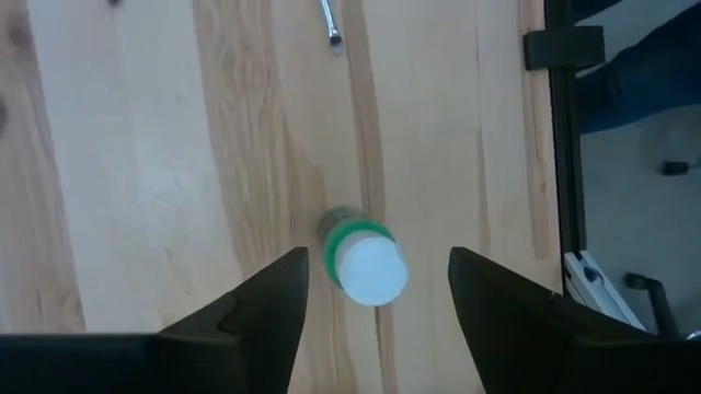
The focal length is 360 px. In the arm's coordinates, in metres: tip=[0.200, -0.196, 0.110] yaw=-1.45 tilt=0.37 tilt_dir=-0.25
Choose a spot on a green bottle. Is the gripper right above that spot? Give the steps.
Green bottle: at (364, 261)
Where the gripper would land: (370, 250)
Offset right in the image ≈ -0.001 m
Offset up in the image ≈ -0.004 m
Image right, in the arm's axes = (cos(yaw), sin(yaw)) = (cos(-1.45), sin(-1.45)) = (0.121, -0.993)
Image up, in the arm's axes = (-sin(yaw), cos(yaw)) = (0.993, 0.121)
Move = offset right * image right + offset up * image up = -0.001 * (0.121, -0.993) + (-0.004) * (0.993, 0.121) = (-0.004, 0.001) m
New position = tip + move = (0.200, -0.196) + (-0.004, 0.001) = (0.196, -0.195) m
Length of the move = sqrt((-0.004)^2 + 0.001^2) = 0.004 m
Lined up (within 0.02 m)? 0.004 < 0.02, so yes
